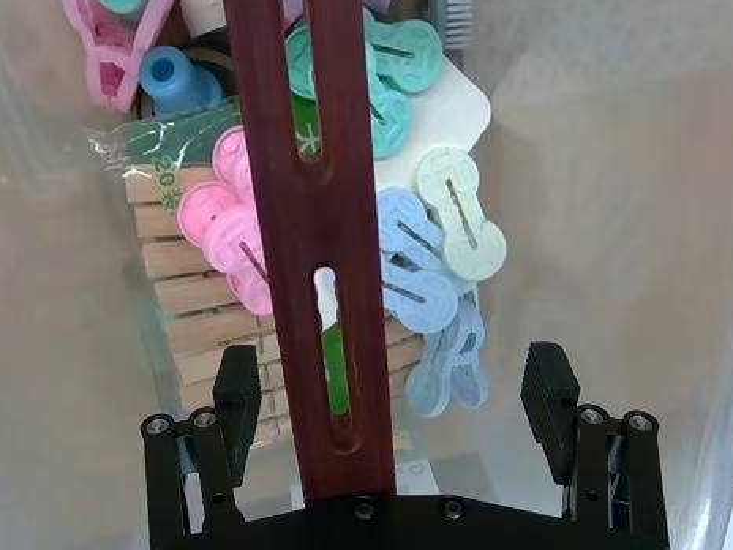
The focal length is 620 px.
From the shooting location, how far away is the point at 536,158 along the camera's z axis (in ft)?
0.890

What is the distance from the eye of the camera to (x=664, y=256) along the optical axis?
0.300 meters

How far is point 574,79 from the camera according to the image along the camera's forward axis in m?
0.259

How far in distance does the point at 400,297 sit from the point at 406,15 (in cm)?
10.5

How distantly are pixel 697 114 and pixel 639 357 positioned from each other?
0.124 meters

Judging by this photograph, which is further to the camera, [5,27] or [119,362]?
[119,362]

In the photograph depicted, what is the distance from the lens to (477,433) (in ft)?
1.004

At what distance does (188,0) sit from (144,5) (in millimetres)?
15

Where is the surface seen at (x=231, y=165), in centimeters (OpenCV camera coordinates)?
(-4.8, -3.8, 21.9)

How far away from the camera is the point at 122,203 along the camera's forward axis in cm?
25.5

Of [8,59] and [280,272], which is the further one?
[8,59]

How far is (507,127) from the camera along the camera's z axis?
0.263m

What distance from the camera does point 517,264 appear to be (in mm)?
292

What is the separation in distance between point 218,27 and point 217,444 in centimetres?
14.5

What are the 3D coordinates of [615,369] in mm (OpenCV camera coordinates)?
(130, 49, 326)

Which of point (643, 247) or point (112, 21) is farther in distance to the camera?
point (643, 247)

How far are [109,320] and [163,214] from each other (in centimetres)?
8.0

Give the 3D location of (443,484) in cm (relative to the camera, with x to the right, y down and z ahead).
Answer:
(3.5, 9.7, 28.5)

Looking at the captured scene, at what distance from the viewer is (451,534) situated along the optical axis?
0.116 meters

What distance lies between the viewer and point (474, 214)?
0.242m

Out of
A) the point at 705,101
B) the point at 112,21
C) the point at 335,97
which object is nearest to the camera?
the point at 335,97

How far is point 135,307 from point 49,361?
2.04 inches

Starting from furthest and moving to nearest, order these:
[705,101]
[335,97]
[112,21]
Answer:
1. [705,101]
2. [112,21]
3. [335,97]
